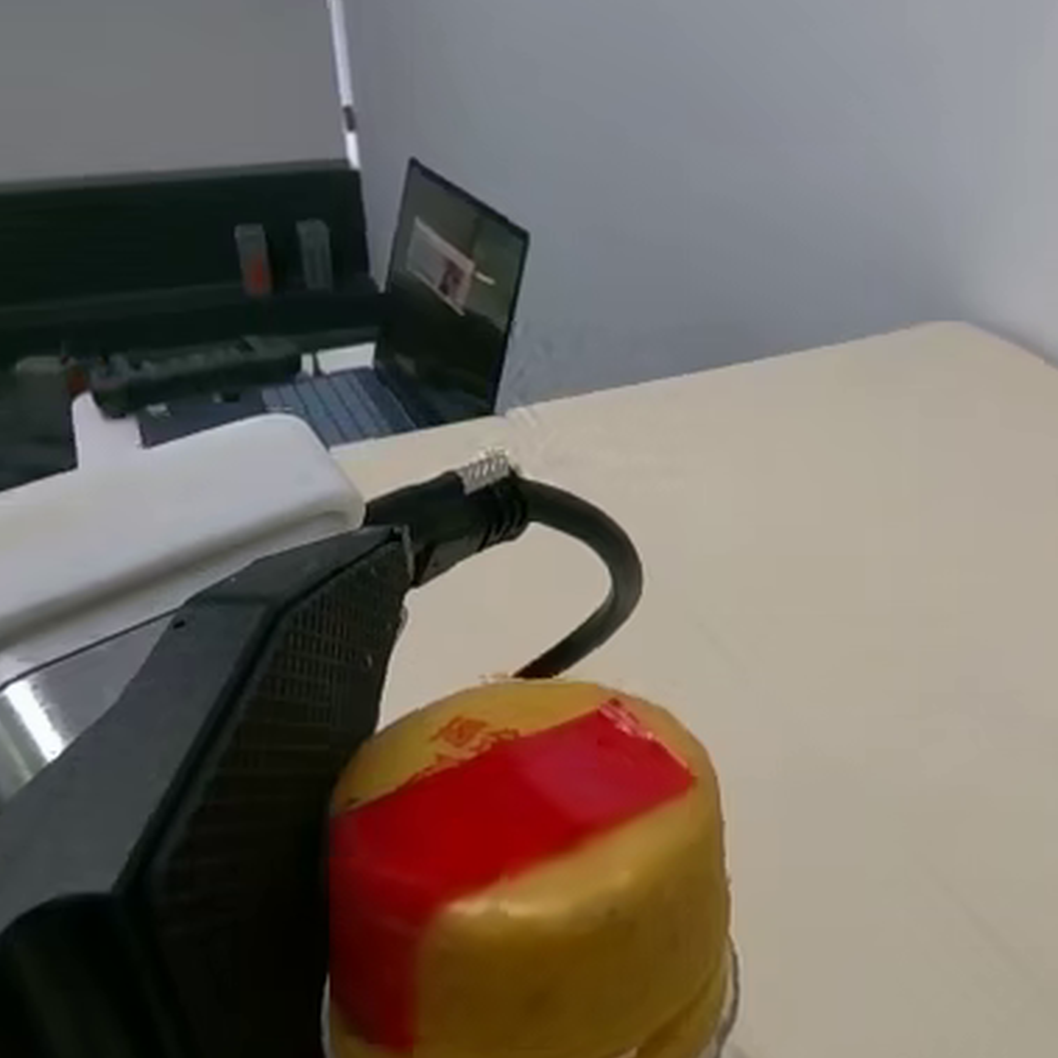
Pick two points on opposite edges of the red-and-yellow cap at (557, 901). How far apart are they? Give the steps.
True span ~ 2.8 cm
Edge pixels: (330, 901), (729, 901)
Span in pixels = 729 - 330 = 399 px
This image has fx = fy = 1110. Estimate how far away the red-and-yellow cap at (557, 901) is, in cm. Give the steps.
Distance = focal length * true span / span in pixels = 1110 * 2.8 / 399 = 7.8 cm
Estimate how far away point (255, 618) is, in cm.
7.3
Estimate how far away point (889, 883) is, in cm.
37.1
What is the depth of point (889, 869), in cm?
37.5
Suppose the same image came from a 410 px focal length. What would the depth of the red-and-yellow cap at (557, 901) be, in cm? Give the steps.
Distance = focal length * true span / span in pixels = 410 * 2.8 / 399 = 2.9 cm
